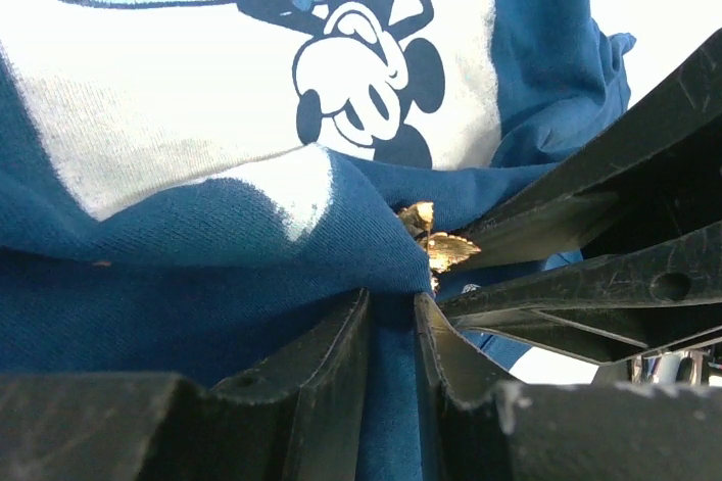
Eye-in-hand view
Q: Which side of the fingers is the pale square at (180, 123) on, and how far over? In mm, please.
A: Approximately 46 mm left.
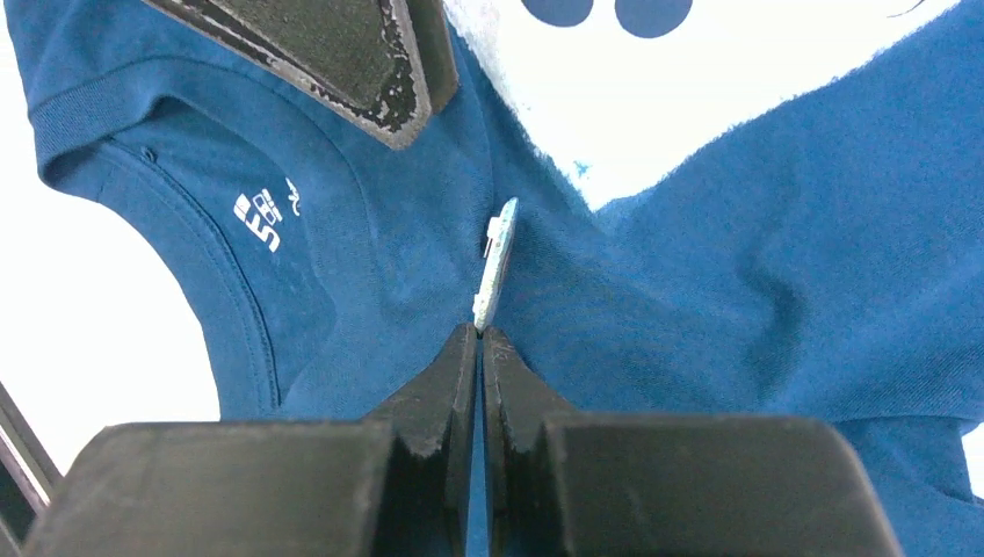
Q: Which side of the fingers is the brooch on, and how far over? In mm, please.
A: Approximately 6 mm right.
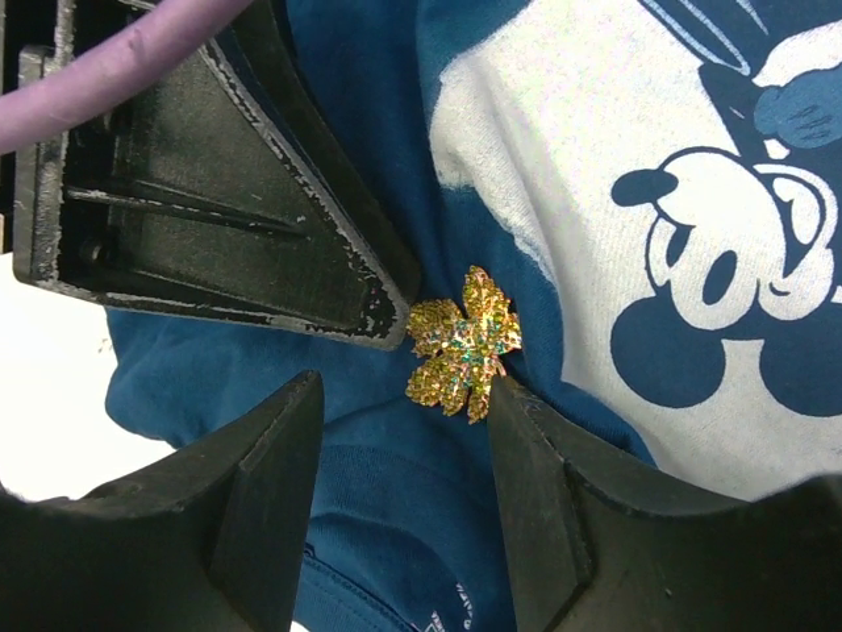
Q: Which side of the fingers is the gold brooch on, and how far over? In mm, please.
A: Approximately 18 mm right.
